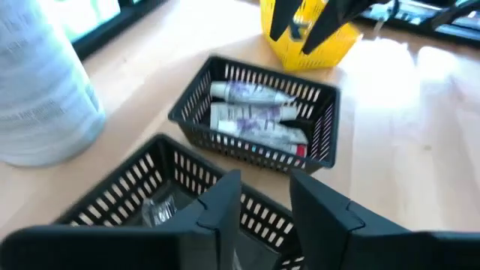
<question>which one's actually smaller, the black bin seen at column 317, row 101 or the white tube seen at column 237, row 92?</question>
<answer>the white tube</answer>
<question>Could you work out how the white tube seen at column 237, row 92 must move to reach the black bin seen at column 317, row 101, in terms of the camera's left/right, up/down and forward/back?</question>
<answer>right by 94 millimeters; down by 11 millimeters; back by 3 millimeters</answer>
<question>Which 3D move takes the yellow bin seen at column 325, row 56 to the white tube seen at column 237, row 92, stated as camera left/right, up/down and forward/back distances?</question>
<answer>left by 130 millimeters; down by 68 millimeters; back by 75 millimeters</answer>
